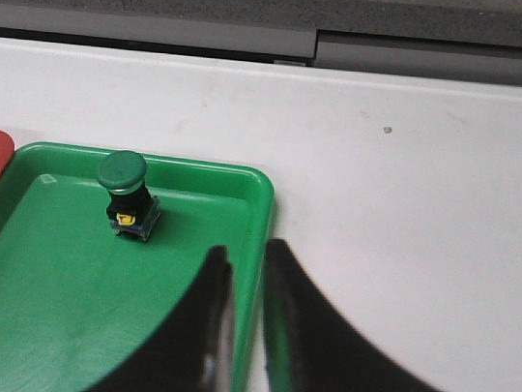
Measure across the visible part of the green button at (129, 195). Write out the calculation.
Actual size ~ 3.3 cm
Opposite edges: (109, 201), (149, 191)
Size in the image = sqrt((149 - 109)**2 + (201 - 191)**2) = 41 px
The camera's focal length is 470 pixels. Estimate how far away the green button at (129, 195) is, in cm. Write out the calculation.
Depth = focal length * actual size / size in the image = 470 * 3.3 / 41 = 37.8 cm
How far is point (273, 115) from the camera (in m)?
0.52
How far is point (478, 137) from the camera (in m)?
0.49
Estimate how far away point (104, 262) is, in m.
0.40
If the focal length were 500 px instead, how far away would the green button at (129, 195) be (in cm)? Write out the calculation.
Depth = focal length * actual size / size in the image = 500 * 3.3 / 41 = 40.2 cm
